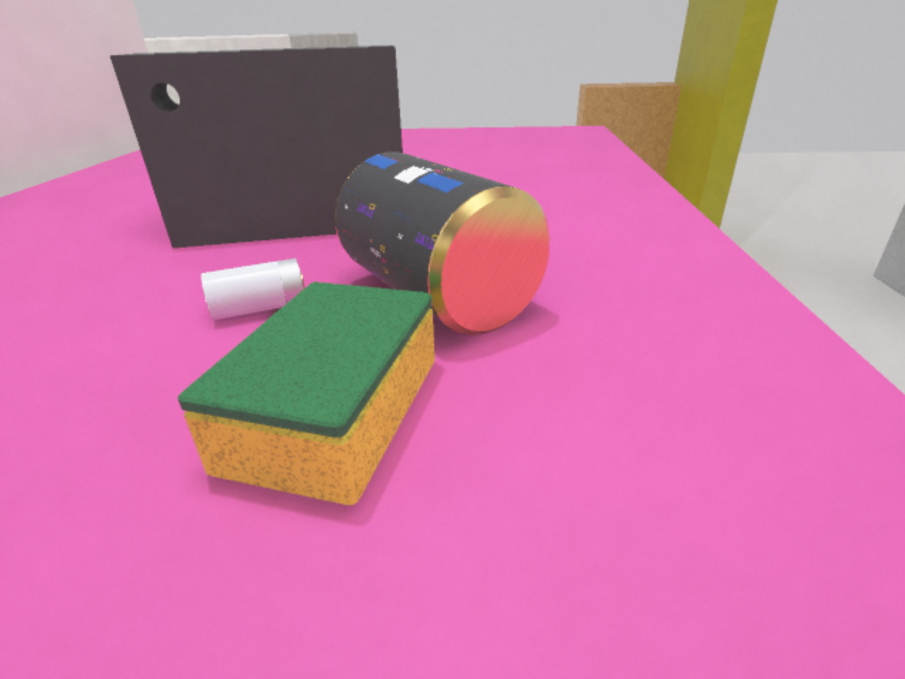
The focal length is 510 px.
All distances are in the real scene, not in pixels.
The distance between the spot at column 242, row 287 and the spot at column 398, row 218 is 9.5 centimetres.
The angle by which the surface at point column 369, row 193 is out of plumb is 42°.
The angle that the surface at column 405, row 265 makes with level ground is 86°.
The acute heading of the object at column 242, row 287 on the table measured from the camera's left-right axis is 22°.
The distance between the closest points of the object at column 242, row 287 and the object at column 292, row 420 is 4.4 centimetres.
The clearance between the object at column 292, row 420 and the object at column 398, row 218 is 0.5 centimetres.
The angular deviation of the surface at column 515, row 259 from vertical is 0°.
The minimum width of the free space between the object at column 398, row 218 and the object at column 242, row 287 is 2.9 centimetres.
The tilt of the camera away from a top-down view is 59°.
